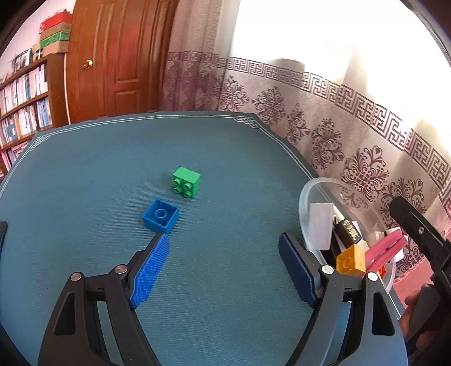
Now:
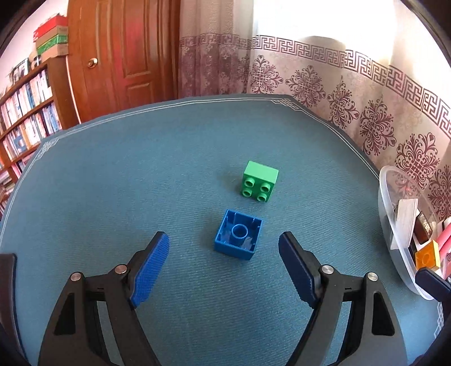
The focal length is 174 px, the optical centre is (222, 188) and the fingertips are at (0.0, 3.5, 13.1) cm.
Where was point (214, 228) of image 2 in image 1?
[146, 210]
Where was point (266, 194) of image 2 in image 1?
[190, 192]
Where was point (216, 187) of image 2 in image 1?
[159, 185]
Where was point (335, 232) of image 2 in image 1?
[248, 228]
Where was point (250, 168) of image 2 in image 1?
[178, 171]
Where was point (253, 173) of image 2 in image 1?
[179, 175]
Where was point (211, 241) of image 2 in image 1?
[142, 218]
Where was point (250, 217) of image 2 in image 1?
[170, 205]
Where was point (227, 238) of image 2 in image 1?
[151, 216]
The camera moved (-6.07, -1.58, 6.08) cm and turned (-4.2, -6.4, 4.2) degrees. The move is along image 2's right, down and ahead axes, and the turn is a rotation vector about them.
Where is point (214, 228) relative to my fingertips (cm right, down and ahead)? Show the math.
Same point in image 1: (146, 210)
Lens distortion: too large to triangulate
Depth by eye ≈ 15.6 cm
Right of the camera = (x - centre x) · depth / focal length = (214 - 222) · 15.6 / 174 = -0.7 cm
Down from the camera = (y - centre y) · depth / focal length = (228 - 188) · 15.6 / 174 = 3.6 cm
From the fingertips = (right, down, depth) - fingertips = (-0.7, 3.6, 15.6) - (0.0, 3.5, 13.1) = (-0.7, 0.1, 2.5) cm
If I closed now, would that point be between the fingertips? no
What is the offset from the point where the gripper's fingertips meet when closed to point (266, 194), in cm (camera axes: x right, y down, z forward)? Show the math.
Same point in image 1: (190, 192)
Lens distortion: small
Without the rotation = (190, 192) rotated by (4.2, 6.4, -4.2) degrees = (210, 181)
Shift in x = 210 - 266 = -56 px
Pixels from centre = 210 - 222 = -12 px
Depth = (focal length · move right - pixels from centre · move ahead) / shift = (174 · (-6.07) - (-12) · 6.08) / (-56) = (-1056.18 - (-72.96)) / (-56) = -983.22 / (-56) = 17.6 cm
Right of the camera = (x - centre x) · depth / focal length = (266 - 222) · 17.6 / 174 = 4.5 cm
Down from the camera = (y - centre y) · depth / focal length = (194 - 188) · 17.6 / 174 = 0.6 cm
From the fingertips = (right, down, depth) - fingertips = (4.5, 0.6, 17.6) - (0.0, 3.5, 13.1) = (4.5, -2.9, 4.5) cm
If I closed now, would that point be between the fingertips? no
